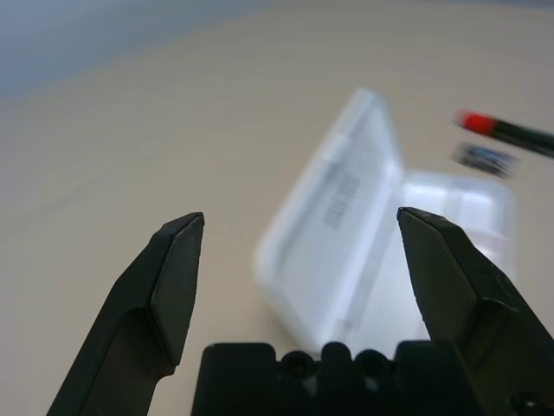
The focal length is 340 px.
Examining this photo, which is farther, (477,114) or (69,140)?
(69,140)

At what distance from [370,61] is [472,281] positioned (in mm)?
532

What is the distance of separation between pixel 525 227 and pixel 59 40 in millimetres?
801

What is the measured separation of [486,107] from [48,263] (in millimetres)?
503

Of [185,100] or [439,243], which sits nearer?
[439,243]

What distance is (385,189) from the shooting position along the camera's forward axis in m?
0.317

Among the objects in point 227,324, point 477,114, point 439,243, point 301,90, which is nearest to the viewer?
point 439,243

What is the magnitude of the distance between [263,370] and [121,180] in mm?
390

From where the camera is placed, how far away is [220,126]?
18.15 inches

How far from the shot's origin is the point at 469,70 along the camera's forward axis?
47.5 cm

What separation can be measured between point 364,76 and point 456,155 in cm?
21.4

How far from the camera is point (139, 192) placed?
37.8 cm

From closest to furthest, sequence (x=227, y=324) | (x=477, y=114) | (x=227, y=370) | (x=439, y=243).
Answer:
(x=227, y=370), (x=439, y=243), (x=227, y=324), (x=477, y=114)

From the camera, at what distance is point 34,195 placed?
40.7cm

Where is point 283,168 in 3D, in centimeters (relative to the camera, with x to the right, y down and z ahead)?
(0.7, -4.3, 37.1)

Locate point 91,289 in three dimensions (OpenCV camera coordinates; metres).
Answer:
(-0.156, 0.067, 0.285)

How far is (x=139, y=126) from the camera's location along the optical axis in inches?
19.50

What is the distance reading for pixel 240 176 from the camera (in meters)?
0.374

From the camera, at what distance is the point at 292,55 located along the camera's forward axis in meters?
0.601

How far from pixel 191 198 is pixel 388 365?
318mm

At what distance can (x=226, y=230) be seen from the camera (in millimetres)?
314

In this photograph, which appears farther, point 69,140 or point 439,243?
point 69,140

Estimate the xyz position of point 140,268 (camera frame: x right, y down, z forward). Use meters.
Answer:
(-0.035, 0.015, 0.089)
